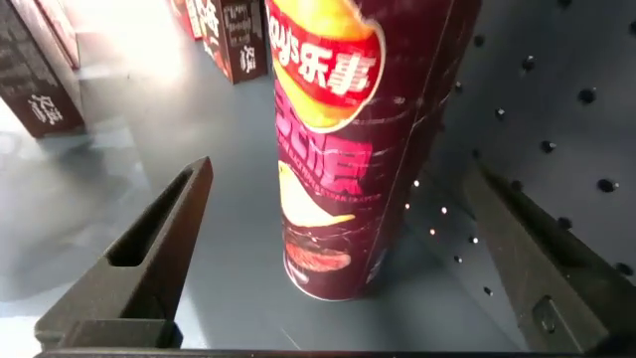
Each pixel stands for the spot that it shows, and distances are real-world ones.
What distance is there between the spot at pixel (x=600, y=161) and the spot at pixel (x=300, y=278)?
about 157 millimeters
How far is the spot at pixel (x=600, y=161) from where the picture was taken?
about 125 millimeters
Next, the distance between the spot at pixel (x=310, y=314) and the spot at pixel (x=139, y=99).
about 276 millimeters
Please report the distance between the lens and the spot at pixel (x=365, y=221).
about 141 millimeters
